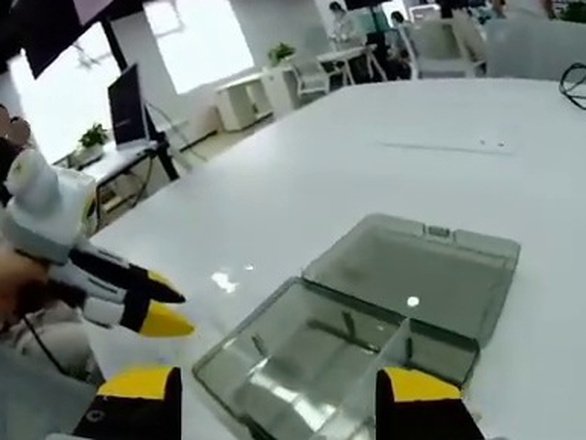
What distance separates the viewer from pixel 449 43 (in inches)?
65.31

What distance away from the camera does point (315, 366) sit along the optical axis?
0.230 metres

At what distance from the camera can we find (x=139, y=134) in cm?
82.1

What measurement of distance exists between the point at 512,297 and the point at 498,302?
52 mm

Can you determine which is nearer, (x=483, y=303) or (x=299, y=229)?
(x=483, y=303)

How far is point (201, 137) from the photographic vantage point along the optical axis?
489.3cm

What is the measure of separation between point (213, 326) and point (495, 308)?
0.253 metres

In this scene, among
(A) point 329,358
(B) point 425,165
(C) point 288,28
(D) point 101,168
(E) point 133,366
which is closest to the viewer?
(A) point 329,358

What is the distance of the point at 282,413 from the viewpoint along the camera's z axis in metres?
0.201

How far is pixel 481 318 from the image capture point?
183mm

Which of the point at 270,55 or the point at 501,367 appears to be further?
the point at 270,55

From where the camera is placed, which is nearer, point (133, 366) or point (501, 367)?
point (501, 367)

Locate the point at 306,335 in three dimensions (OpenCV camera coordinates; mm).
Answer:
(12, 97, 259)

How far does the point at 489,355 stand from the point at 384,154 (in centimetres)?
40.5

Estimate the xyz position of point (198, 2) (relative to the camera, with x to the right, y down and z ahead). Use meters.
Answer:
(-1.547, -3.700, 4.372)

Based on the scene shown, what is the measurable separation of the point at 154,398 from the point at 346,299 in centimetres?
17.1

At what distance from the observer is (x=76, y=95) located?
3.533 metres

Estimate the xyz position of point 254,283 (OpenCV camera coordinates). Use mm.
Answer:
(-41, 69, 343)

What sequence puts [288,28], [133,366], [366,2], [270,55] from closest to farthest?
1. [133,366]
2. [366,2]
3. [270,55]
4. [288,28]

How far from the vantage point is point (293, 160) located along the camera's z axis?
64.0cm

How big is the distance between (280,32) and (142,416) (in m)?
6.321

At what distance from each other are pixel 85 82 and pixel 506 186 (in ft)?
16.157

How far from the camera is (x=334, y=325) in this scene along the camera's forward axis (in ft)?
0.832
